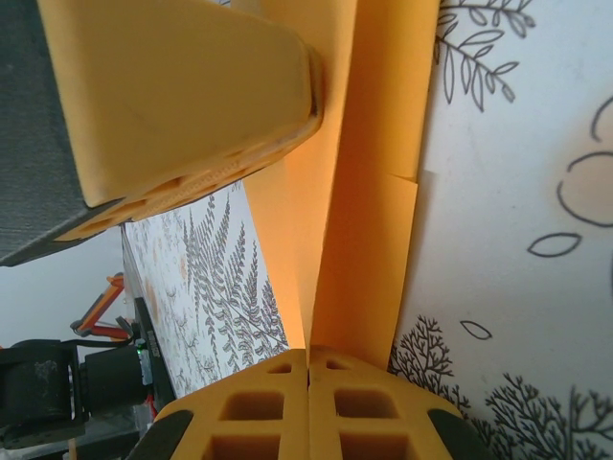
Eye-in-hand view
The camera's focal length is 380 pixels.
Input: Say the depth of the sheet at [374, 191].
Output: About 7.4 centimetres
Input: Which way is the sheet at [374, 191] from the gripper, left or right?
Output: Right
Input: Along the gripper frame's vertical axis, how far is the sheet at [374, 191] from where the gripper points?
Output: 4.6 centimetres up
